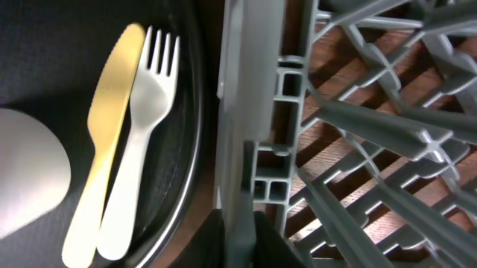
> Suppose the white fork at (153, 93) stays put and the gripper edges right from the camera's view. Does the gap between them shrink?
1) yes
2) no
2
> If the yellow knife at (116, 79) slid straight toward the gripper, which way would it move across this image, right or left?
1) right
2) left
1
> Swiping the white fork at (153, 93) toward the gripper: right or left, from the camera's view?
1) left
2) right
2
